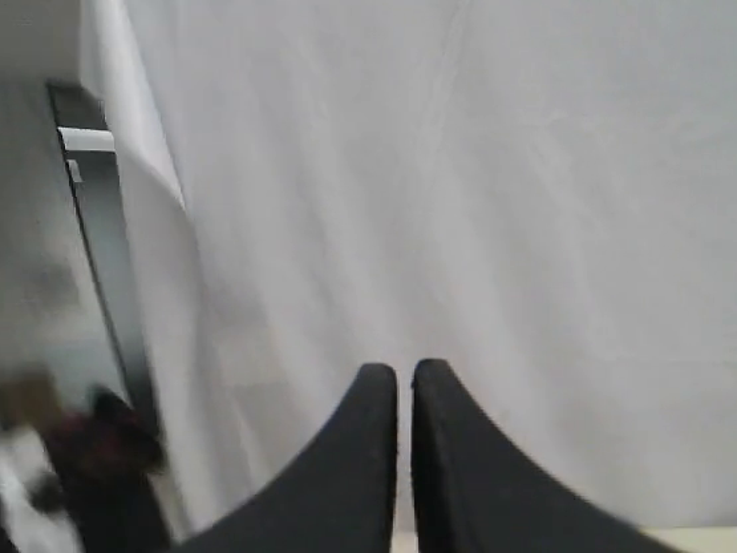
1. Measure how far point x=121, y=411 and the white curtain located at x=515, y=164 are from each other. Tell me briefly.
Best guess: 0.867 m.
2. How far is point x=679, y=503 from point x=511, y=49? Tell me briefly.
roughly 0.518 m
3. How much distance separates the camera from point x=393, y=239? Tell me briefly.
Maybe 0.814 m.
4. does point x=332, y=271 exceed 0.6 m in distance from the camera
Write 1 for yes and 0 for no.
1
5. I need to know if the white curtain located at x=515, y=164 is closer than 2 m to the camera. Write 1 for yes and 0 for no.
1
